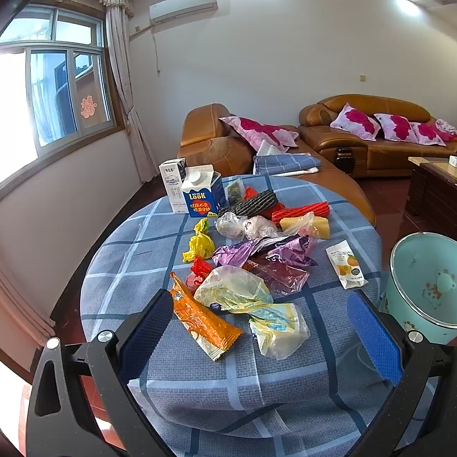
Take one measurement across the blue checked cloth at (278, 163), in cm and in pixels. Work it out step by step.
Physical size ≈ 37.9 cm
Edges: (255, 165), (320, 161)
Apparent size = √((320 − 255)² + (165 − 161)²) = 65 px
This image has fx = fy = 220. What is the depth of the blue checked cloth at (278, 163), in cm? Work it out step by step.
Distance from the camera = focal length × physical size ÷ apparent size = 220 × 37.9 ÷ 65 = 128.3 cm
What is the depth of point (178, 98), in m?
2.142
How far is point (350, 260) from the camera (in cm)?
28.6
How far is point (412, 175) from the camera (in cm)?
128.1
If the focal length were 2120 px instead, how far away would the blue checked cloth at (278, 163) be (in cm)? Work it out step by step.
Distance from the camera = focal length × physical size ÷ apparent size = 2120 × 37.9 ÷ 65 = 1236.1 cm
